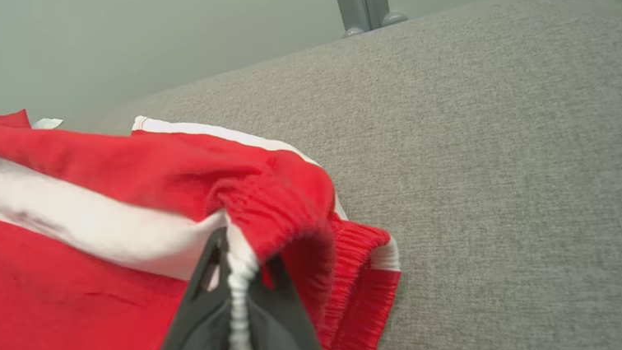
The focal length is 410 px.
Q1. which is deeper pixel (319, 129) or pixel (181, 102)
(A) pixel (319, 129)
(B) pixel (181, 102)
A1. B

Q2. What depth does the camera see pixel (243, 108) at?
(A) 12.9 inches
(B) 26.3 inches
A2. A

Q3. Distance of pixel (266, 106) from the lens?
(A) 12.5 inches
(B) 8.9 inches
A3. A

